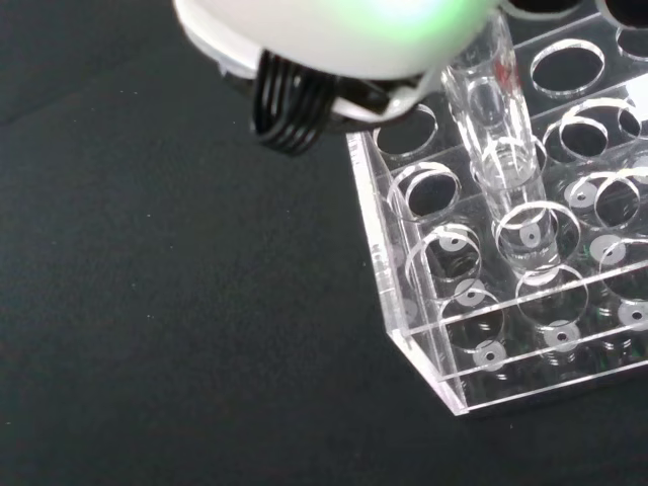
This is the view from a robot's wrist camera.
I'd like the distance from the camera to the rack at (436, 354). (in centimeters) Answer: 18.6 centimeters.
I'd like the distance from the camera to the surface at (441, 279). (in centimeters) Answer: 23.2 centimeters.
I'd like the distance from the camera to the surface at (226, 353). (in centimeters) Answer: 25.8 centimeters.
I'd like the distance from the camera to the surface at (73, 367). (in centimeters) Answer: 28.8 centimeters.
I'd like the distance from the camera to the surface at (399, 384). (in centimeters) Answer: 22.1 centimeters.
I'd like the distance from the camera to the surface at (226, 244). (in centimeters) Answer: 28.8 centimeters.
